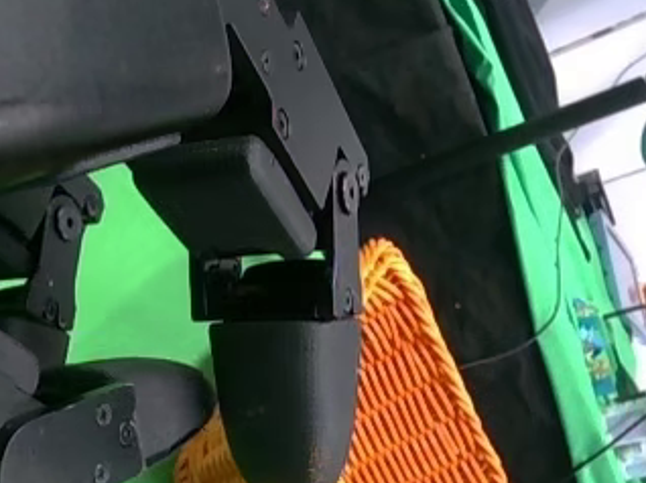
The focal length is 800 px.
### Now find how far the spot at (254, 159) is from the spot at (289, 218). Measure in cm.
1.3 cm

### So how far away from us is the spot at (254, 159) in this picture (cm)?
11.2 cm

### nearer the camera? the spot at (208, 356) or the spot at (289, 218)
the spot at (289, 218)

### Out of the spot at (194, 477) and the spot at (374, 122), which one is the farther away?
the spot at (374, 122)

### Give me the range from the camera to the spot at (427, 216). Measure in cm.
91.7 cm

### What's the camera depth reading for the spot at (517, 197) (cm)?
90.7 cm

